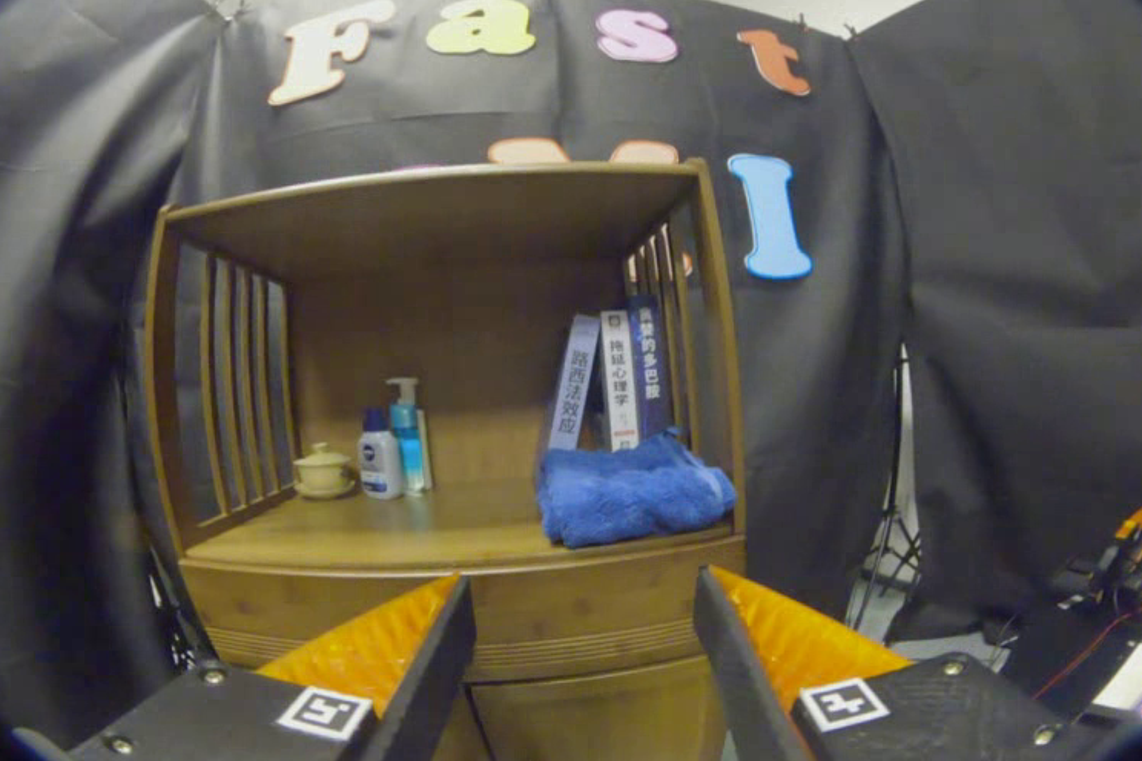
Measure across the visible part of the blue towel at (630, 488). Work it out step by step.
Physical span ≈ 16.7 cm
Edges: (538, 503), (724, 474)
Span in pixels = √((724 - 538)² + (503 - 474)²) = 188 px
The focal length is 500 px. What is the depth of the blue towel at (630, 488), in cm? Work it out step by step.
Depth = focal length × physical span / span in pixels = 500 × 16.7 / 188 = 44.4 cm
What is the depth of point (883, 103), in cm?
101.4
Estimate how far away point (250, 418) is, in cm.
55.1
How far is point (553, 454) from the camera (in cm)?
52.8
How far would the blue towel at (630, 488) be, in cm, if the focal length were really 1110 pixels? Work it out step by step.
Depth = focal length × physical span / span in pixels = 1110 × 16.7 / 188 = 98.6 cm
